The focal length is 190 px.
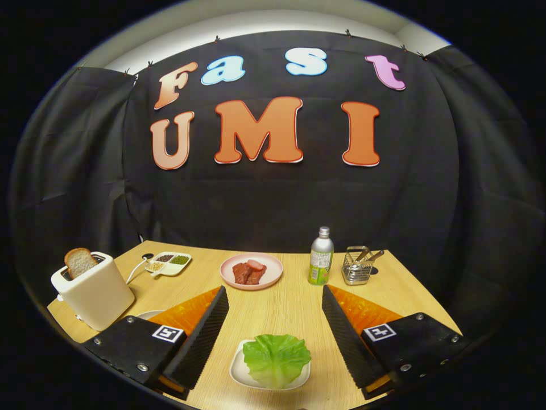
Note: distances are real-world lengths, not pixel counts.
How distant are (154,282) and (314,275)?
0.49 meters

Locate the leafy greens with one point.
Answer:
[276, 359]

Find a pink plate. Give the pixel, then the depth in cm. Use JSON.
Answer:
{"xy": [273, 273], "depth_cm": 51.7}

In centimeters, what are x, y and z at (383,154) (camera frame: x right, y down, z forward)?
(43.4, -23.6, 62.0)

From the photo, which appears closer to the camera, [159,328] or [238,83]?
[159,328]

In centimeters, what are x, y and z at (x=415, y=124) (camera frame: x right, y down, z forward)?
(61.2, -40.9, 55.7)

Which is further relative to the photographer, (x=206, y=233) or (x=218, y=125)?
(x=206, y=233)

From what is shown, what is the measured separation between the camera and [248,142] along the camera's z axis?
710 millimetres

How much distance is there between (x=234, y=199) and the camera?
784mm

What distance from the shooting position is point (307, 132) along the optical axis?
65.9 cm

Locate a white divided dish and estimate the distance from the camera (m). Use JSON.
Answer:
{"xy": [168, 263], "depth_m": 0.552}

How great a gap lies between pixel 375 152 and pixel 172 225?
1.06m

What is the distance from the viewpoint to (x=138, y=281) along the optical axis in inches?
17.42

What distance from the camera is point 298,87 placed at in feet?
2.04

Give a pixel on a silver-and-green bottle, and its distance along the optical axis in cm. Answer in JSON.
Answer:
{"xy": [321, 256], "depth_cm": 42.7}

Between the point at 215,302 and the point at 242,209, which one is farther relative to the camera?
the point at 242,209

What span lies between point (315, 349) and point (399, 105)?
991 millimetres

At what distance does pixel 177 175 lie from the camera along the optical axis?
827 millimetres

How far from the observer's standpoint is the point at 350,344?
0.06 meters

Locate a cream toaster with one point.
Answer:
[92,293]

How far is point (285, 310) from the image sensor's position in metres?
0.37

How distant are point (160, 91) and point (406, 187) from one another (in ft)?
4.65

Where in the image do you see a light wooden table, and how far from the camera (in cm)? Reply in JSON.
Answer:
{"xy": [272, 310], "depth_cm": 36.9}
